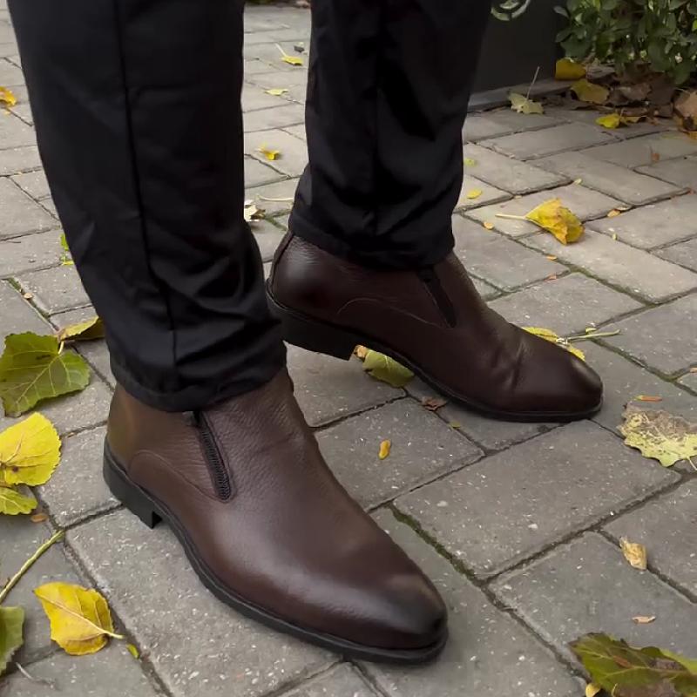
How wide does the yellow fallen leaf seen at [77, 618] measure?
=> ~5.4 centimeters
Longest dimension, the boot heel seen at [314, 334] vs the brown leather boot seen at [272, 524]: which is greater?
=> The brown leather boot
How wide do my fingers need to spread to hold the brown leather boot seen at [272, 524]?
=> ~11.1 centimeters
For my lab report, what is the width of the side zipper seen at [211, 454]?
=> ~1.1 centimeters
